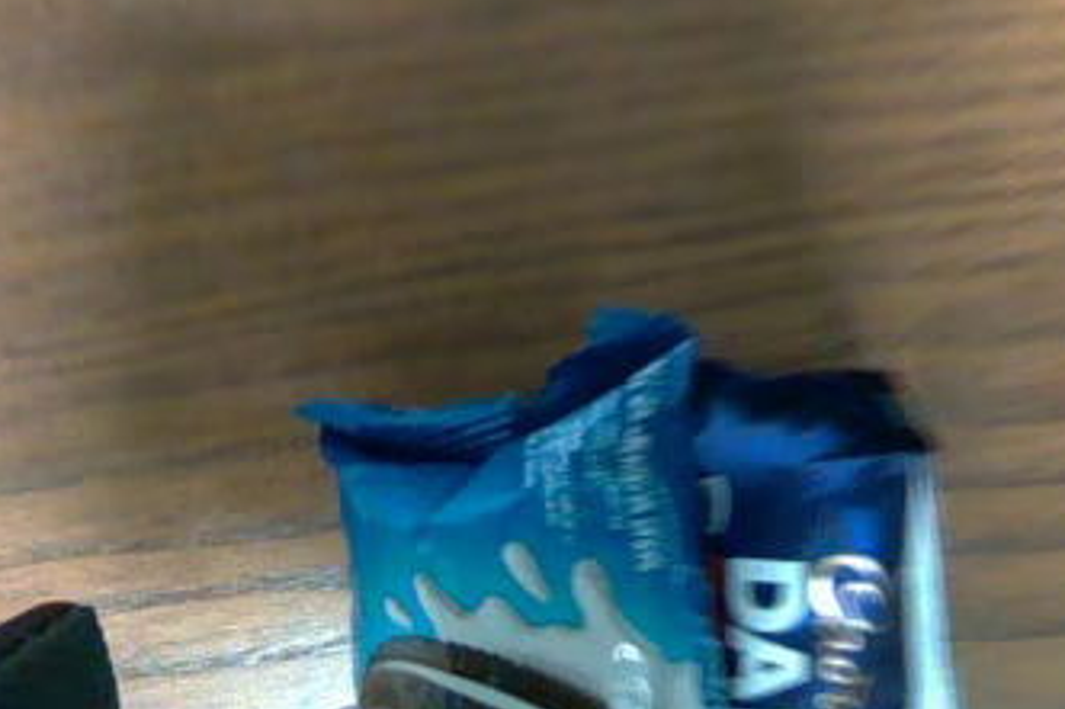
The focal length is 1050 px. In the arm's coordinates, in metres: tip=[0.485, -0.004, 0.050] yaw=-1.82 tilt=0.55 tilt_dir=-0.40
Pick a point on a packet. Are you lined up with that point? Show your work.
Packet: pixel (521, 502)
Where the gripper would land: (581, 630)
Offset right in the image: about -0.007 m
Offset up in the image: about 0.013 m
Image right, in the arm's axes = (cos(yaw), sin(yaw)) = (cos(-1.82), sin(-1.82)) = (-0.247, -0.969)
Image up, in the arm's axes = (-sin(yaw), cos(yaw)) = (0.969, -0.247)
Move = offset right * image right + offset up * image up = -0.007 * (-0.247, -0.969) + 0.013 * (0.969, -0.247) = (0.014, 0.004) m
New position = tip + move = (0.485, -0.004) + (0.014, 0.004) = (0.499, 0.000) m
Length of the move = sqrt(0.014^2 + 0.004^2) = 0.015 m
Lined up (within 0.02 m)? 0.015 < 0.02, so yes
